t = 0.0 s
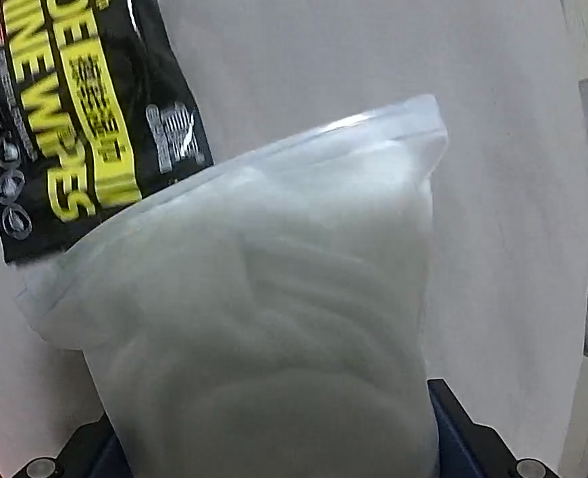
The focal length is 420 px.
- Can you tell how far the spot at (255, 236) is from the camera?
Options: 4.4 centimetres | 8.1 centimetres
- 8.1 centimetres
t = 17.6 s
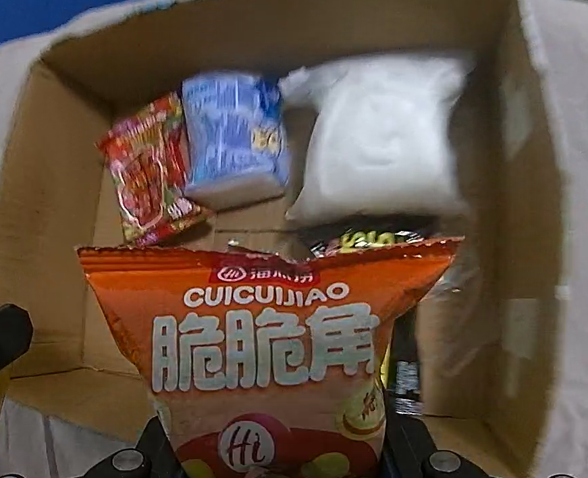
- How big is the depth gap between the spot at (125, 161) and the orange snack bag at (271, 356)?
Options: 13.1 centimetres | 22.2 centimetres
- 22.2 centimetres
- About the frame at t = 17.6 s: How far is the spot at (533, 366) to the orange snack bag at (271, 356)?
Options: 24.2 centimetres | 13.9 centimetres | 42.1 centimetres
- 13.9 centimetres
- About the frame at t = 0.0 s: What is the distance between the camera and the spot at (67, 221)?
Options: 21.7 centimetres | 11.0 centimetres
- 11.0 centimetres
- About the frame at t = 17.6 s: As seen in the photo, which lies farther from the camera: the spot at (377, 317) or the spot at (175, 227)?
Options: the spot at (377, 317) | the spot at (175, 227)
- the spot at (175, 227)
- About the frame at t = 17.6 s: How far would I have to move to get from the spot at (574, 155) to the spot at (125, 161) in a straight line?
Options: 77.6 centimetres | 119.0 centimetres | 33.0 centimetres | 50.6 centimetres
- 33.0 centimetres
